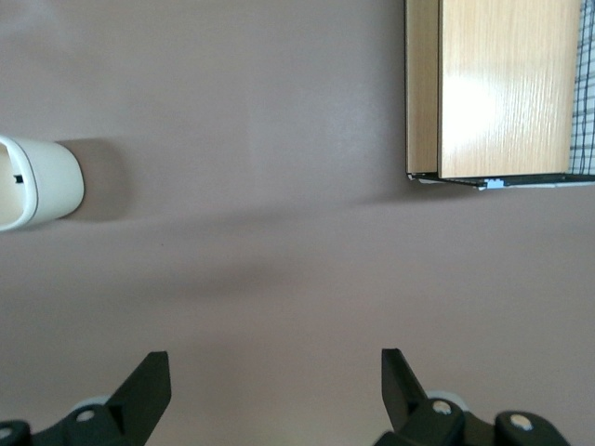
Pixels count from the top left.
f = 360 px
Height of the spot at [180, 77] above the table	0.0 in
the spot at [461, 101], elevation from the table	6.0 in
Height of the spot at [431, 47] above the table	1.1 in
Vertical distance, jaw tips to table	17.8 in
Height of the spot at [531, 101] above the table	6.0 in
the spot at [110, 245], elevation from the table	0.0 in
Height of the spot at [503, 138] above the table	6.0 in
